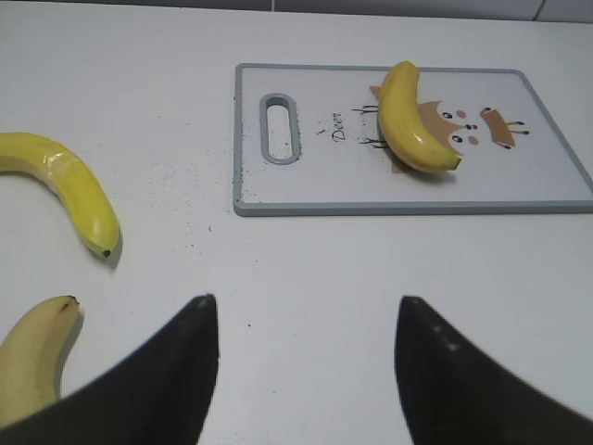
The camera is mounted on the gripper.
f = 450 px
- Figure out whether the plastic banana at pixel (413, 118) lies left or right of the hand. Return JSON.
- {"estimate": "right"}
- Does the hand's line of travel pass the cutting board at pixel (306, 191) at a distance of 4 centimetres or less? Return JSON.
- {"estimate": false}
- Looking at this photo, what's the depth of the plastic banana at pixel (413, 118)? Give it in cm. Return JSON.
- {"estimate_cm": 44.2}
